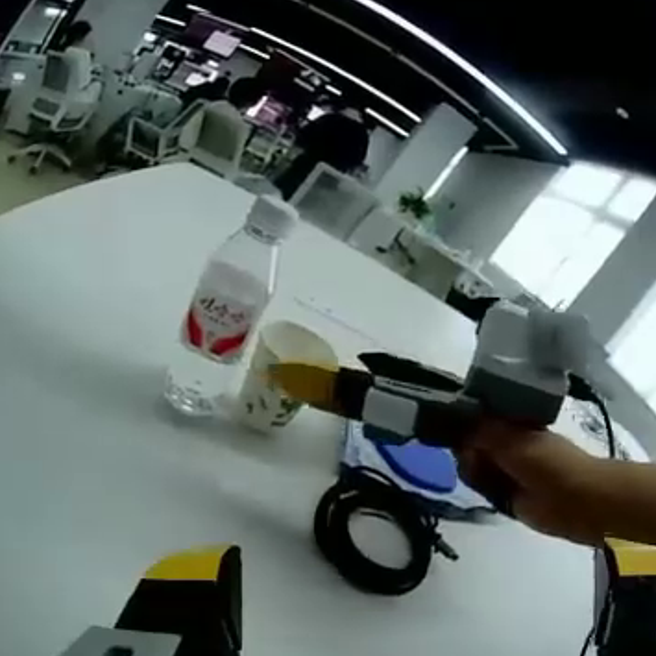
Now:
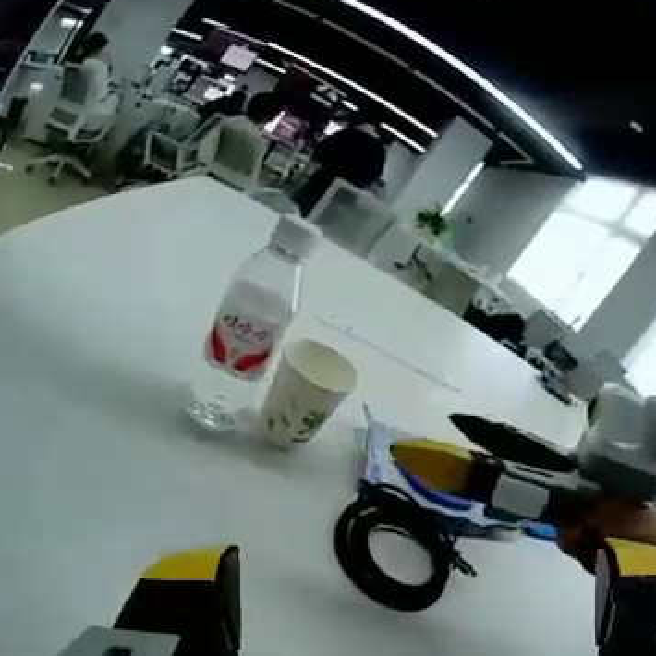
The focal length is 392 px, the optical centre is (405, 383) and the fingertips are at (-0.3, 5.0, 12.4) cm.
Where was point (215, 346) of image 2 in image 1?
[191, 329]
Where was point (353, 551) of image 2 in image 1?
[333, 535]
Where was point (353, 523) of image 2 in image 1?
[333, 507]
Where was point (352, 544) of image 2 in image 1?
[331, 528]
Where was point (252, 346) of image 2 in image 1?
[228, 329]
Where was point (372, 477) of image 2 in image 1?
[352, 460]
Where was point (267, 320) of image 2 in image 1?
[243, 302]
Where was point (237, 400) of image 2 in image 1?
[214, 384]
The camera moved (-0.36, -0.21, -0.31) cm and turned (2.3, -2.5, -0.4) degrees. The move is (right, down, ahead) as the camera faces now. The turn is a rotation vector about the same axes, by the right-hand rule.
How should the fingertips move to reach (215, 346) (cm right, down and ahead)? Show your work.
Same point in image 1: (191, 329)
Lens distortion: too large to triangulate
Depth ≈ 25.4 cm
Right of the camera ≈ -13.5 cm
Down from the camera ≈ -2.6 cm
From the fingertips = (right, down, depth) - fingertips = (-13.5, -2.6, 25.4) - (-0.3, 5.0, 12.4) = (-13.2, -7.6, 13.0) cm
Between the fingers? no
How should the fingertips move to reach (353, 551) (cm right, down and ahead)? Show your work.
Same point in image 1: (333, 535)
Lens distortion: small
Without the rotation = (333, 535) rotated by (-2.3, 2.5, 0.4) degrees = (348, 552)
Shift in x = 348 - 353 = -5 px, too small to triangulate
Depth ≈ 27.4 cm
Right of the camera ≈ -3.9 cm
Down from the camera ≈ 12.6 cm
From the fingertips = (right, down, depth) - fingertips = (-3.9, 12.6, 27.4) - (-0.3, 5.0, 12.4) = (-3.6, 7.6, 15.0) cm
Between the fingers? no
